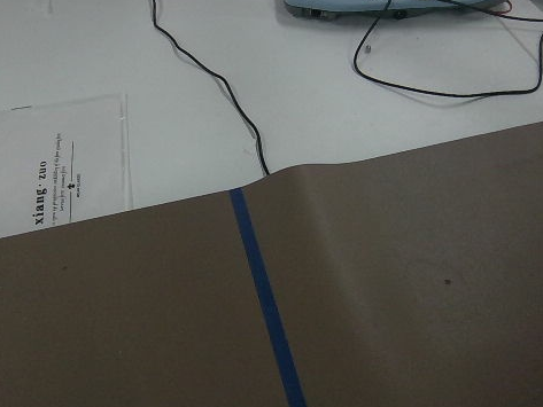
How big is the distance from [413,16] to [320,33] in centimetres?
12.6

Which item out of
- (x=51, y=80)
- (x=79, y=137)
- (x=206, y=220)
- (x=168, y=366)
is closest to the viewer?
(x=168, y=366)

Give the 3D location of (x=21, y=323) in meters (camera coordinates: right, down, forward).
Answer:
(-0.168, 0.081, 0.349)

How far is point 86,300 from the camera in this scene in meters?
0.358

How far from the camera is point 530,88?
63.1 cm

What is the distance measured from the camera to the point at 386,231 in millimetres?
391

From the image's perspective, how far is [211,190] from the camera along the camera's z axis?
0.543 m

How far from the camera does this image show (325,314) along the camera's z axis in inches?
13.89

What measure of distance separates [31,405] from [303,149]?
36.4 cm

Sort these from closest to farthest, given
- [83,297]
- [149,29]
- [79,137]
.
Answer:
[83,297], [79,137], [149,29]

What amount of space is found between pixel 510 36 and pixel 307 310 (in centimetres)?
51.4

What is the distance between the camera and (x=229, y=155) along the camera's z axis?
0.573 meters

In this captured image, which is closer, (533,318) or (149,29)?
(533,318)

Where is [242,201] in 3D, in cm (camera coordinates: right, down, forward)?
(-2.2, -0.2, 40.7)

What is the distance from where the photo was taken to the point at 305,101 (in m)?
0.623

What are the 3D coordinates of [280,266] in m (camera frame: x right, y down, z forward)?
(0.006, 0.044, 0.374)

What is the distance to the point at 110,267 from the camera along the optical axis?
373 mm

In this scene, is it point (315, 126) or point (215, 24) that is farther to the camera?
point (215, 24)

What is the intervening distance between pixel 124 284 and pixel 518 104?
0.482 meters

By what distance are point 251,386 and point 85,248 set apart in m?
0.158

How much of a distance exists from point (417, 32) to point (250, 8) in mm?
223

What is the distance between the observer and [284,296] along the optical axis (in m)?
0.361

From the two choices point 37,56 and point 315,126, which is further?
point 37,56
